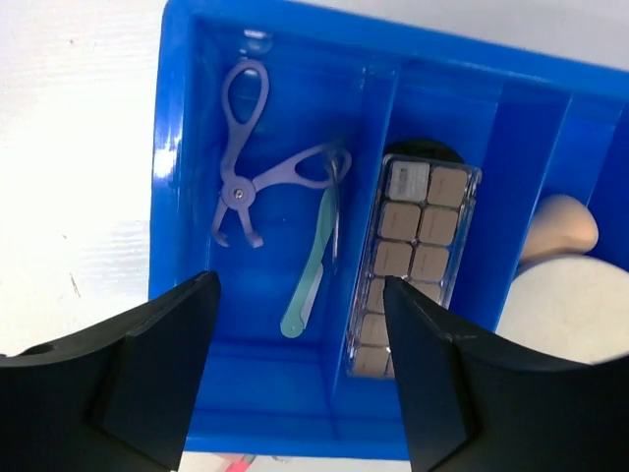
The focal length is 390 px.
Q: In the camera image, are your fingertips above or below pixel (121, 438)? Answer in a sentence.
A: In the camera image, the fingertips are above pixel (121, 438).
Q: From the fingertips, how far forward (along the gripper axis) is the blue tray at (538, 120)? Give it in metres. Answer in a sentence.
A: Only counting the approach direction, the blue tray is forward of the fingertip plane by 0.087 m.
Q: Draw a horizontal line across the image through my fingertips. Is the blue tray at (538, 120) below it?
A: No.
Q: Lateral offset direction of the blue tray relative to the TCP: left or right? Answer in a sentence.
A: To bring the tool in line with the blue tray, nudge it right.
